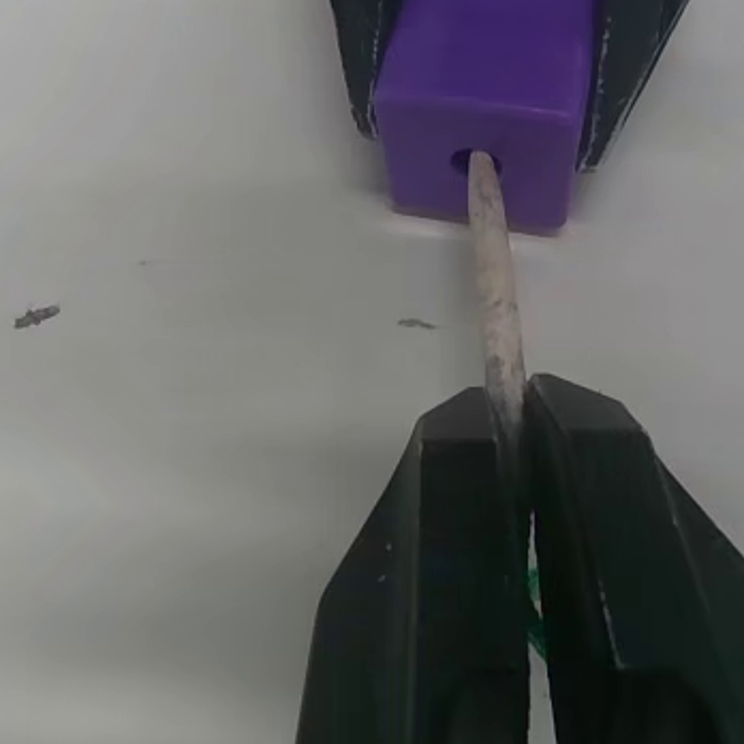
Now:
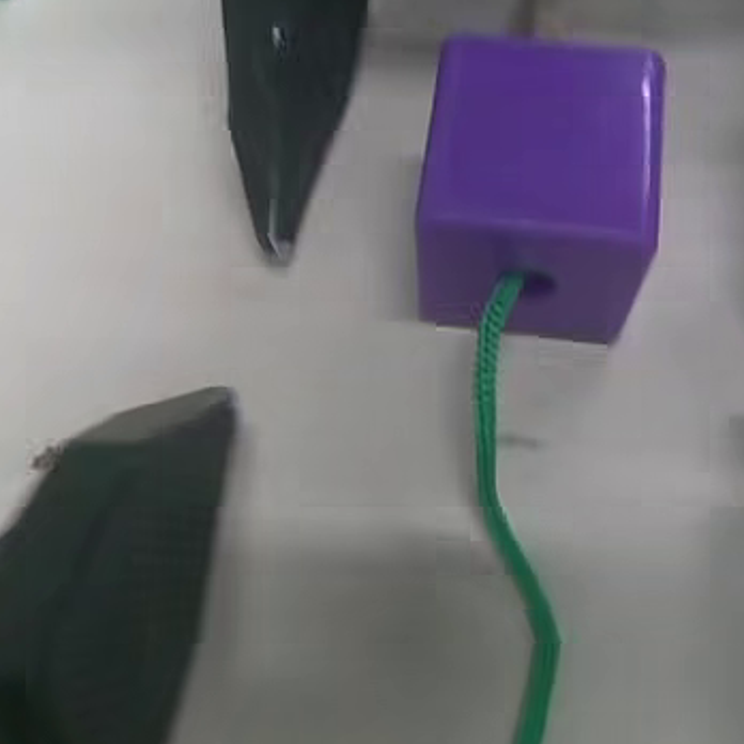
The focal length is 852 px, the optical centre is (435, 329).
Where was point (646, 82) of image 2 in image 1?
moved
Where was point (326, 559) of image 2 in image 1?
[254, 416]
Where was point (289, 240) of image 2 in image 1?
moved
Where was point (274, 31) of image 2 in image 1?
moved
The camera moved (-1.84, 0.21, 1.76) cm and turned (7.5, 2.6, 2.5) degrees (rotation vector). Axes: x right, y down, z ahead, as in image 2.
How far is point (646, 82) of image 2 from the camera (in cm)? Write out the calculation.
Same point in image 1: it moved, so can't triangulate
Depth ≈ 10.2 cm
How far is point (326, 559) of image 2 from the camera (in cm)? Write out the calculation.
Same point in image 1: (254, 416)
Lens distortion: small
Corrected for the turn = (254, 416) rotated by (-7.5, -2.6, -2.5) degrees = (215, 541)
Shift in x = 215 − 326 = -111 px
Pixels from centre = 215 − 435 = -220 px
Depth = (focal length × move right − pixels from centre × move ahead) ÷ shift = (852 × (-1.84) − (-220) × 1.76) ÷ (-111) = (-1567.68 − (-387.2)) ÷ (-111) = -1180.48 ÷ (-111) = 10.6 cm
